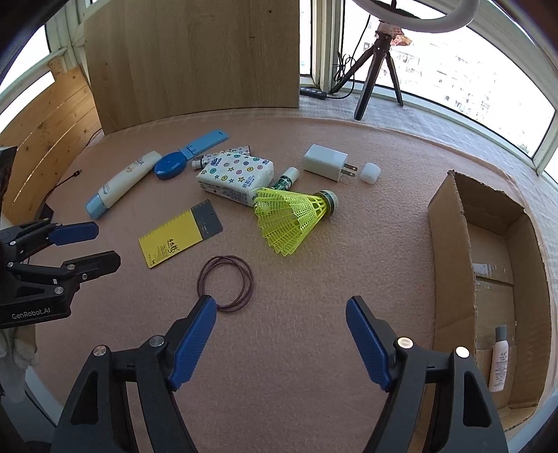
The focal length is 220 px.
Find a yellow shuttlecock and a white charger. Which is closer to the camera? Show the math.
Yellow shuttlecock: pixel (287, 216), depth ~ 17.8 cm
White charger: pixel (322, 161), depth ~ 23.5 cm
Compare the depths: 17.8 < 23.5
Closer: yellow shuttlecock
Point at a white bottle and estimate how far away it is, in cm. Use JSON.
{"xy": [109, 194], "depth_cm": 23.1}
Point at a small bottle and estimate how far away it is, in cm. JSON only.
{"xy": [289, 176], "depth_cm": 23.4}
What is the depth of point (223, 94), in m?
0.348
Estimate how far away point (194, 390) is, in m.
0.140
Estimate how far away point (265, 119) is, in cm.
33.3
